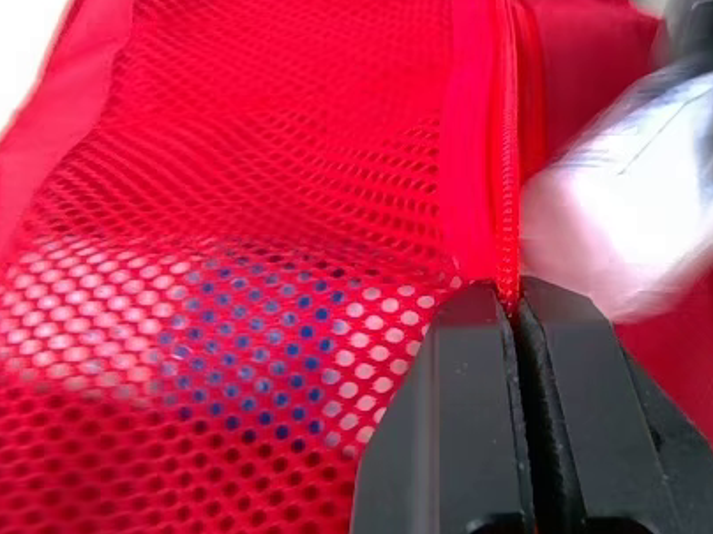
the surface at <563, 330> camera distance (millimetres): 72
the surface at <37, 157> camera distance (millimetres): 183
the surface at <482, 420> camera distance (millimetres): 63
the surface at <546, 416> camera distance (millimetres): 65
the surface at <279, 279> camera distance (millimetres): 133
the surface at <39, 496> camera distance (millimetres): 124
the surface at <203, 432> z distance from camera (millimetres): 124
